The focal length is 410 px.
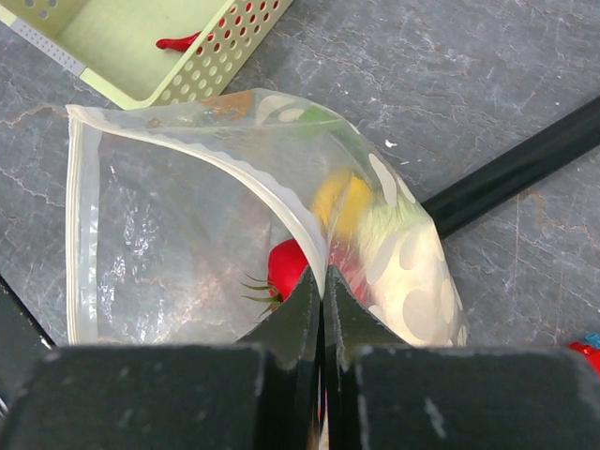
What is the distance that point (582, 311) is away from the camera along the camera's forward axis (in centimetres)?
32.1

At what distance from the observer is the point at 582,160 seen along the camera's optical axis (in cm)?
33.7

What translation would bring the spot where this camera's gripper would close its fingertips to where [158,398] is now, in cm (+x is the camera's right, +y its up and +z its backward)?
(-2.0, 0.4, 11.7)

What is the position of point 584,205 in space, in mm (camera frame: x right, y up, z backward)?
(246, 17, -332)

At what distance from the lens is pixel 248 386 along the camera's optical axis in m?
0.033

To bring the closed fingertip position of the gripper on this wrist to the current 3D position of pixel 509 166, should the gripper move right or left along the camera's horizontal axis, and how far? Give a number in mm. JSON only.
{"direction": "right", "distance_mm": 161}

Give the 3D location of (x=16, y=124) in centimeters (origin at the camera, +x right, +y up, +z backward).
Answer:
(-28.6, 10.2, -42.8)

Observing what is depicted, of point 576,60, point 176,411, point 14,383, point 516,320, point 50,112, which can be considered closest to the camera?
point 176,411

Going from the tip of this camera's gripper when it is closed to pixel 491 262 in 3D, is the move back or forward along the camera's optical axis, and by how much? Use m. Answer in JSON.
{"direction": "forward", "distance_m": 0.188}

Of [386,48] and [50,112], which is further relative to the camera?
[50,112]

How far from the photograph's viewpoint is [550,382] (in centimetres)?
3.1

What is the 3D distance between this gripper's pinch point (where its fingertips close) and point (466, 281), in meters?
0.234

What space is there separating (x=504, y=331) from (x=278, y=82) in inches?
11.95

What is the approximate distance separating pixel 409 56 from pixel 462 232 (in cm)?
17.2

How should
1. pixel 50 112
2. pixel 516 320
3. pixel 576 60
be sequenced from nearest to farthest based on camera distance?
pixel 516 320 → pixel 576 60 → pixel 50 112

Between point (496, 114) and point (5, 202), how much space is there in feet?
1.569

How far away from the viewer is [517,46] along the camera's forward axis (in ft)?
1.182

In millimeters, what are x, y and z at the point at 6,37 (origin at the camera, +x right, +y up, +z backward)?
(-308, 197, -445)

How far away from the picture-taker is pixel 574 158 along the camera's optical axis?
1.032ft

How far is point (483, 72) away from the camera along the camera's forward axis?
36.2 centimetres

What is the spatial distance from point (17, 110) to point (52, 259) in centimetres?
16.1

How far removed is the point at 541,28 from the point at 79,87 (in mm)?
453

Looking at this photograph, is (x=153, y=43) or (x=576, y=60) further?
(x=153, y=43)

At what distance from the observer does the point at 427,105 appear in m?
0.365

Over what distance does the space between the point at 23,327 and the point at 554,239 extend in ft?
1.595

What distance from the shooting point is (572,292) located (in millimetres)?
324

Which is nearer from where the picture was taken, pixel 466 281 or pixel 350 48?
pixel 466 281
